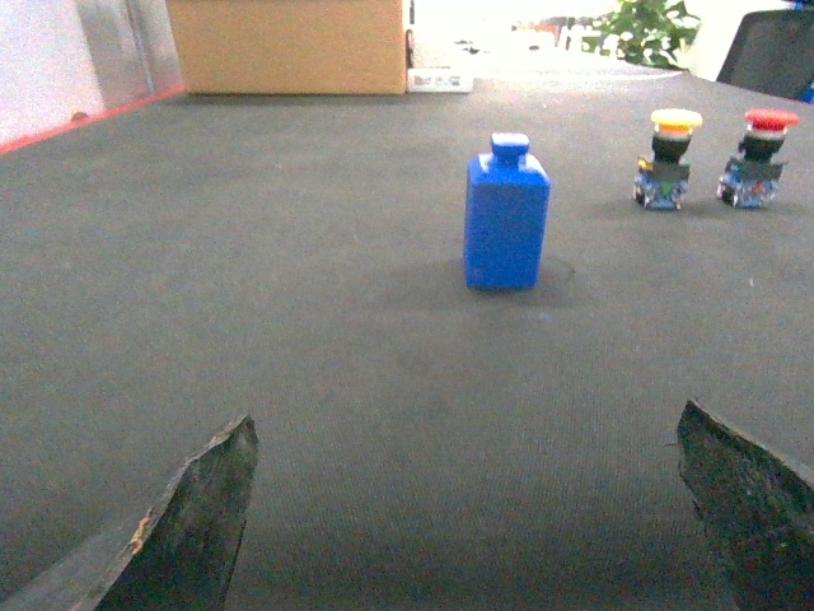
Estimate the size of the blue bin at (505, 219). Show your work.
Actual span: about 9.4 cm
Endpoints: (501, 288), (512, 133)
Span in the image = sqrt((512 - 501)^2 + (288 - 133)^2) = 155 px
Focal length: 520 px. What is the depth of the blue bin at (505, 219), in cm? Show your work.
Depth = focal length * actual span / span in the image = 520 * 9.4 / 155 = 31.5 cm
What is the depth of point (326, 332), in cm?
29.4
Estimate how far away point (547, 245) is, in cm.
39.2
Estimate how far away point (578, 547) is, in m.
0.192
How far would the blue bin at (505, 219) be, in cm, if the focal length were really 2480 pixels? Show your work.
Depth = focal length * actual span / span in the image = 2480 * 9.4 / 155 = 150.4 cm
